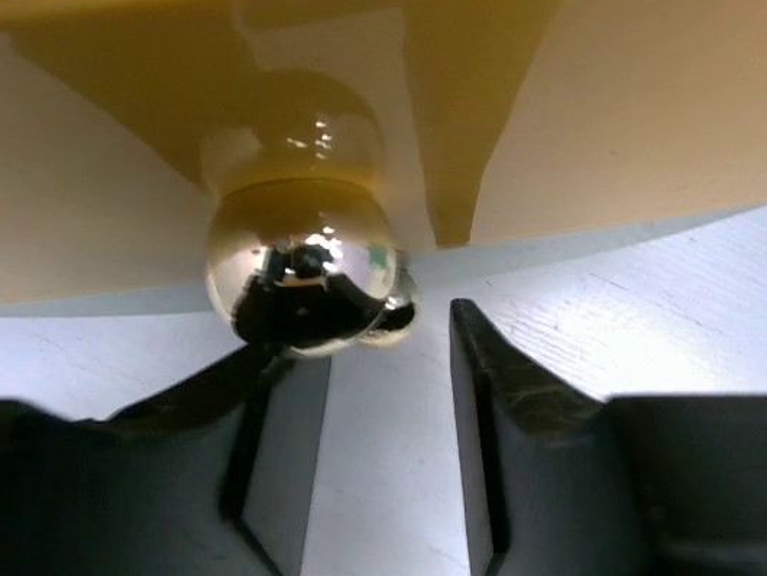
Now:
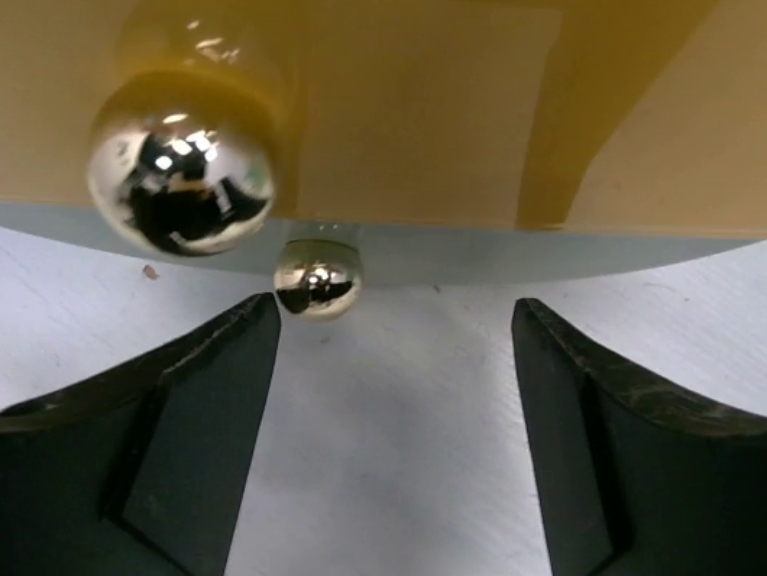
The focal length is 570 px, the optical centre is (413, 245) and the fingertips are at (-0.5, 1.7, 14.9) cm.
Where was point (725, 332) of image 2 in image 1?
[732, 264]
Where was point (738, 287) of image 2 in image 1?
[739, 220]
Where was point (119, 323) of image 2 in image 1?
[147, 357]
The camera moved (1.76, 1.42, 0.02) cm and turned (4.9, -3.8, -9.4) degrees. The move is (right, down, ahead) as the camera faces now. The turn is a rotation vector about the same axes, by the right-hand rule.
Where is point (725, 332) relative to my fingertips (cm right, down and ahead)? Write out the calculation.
Same point in image 1: (732, 264)
Lens distortion: small
Without the rotation = (732, 264) rotated by (-4.9, 3.8, 9.4) degrees = (775, 373)
Parallax in x = 775 - 725 = 50 px
Pixels from centre = 775 - 413 = 362 px
Depth = (focal length * move right - pixels from centre * move ahead) / parallax = (570 * 1.76 - 362 * 0.02) / 50 = (1003.2 - 7.24) / 50 = 995.96 / 50 = 19.9 cm
Right of the camera = (x - centre x) * depth / focal length = (725 - 413) * 19.9 / 570 = 10.9 cm
Down from the camera = (y - centre y) * depth / focal length = (332 - 245) * 19.9 / 570 = 3.0 cm
Offset = (right, down, depth) - fingertips = (10.9, 3.0, 19.9) - (-0.5, 1.7, 14.9) = (11.4, 1.3, 5.0) cm
Between the fingers? no
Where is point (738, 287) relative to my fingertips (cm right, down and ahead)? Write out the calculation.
Same point in image 1: (739, 220)
Lens distortion: small
Without the rotation = (739, 220) rotated by (-4.9, 3.8, 9.4) degrees = (788, 328)
Parallax in x = 788 - 738 = 50 px
Pixels from centre = 788 - 413 = 375 px
Depth = (focal length * move right - pixels from centre * move ahead) / parallax = (570 * 1.76 - 375 * 0.02) / 50 = (1003.2 - 7.5) / 50 = 995.7 / 50 = 19.9 cm
Right of the camera = (x - centre x) * depth / focal length = (738 - 413) * 19.9 / 570 = 11.3 cm
Down from the camera = (y - centre y) * depth / focal length = (287 - 245) * 19.9 / 570 = 1.5 cm
Offset = (right, down, depth) - fingertips = (11.3, 1.5, 19.9) - (-0.5, 1.7, 14.9) = (11.8, -0.2, 5.0) cm
Between the fingers? no
